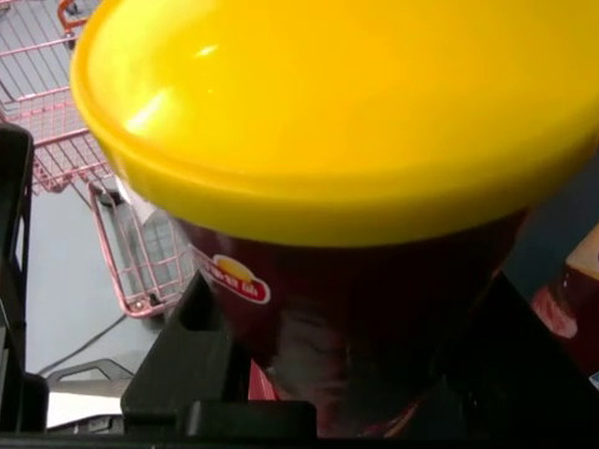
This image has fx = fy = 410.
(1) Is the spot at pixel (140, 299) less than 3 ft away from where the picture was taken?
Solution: nope
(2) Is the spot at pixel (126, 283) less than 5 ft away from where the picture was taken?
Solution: yep
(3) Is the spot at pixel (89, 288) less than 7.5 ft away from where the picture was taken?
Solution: yep
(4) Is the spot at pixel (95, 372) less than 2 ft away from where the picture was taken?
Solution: nope
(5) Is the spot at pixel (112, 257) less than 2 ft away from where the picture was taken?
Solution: nope
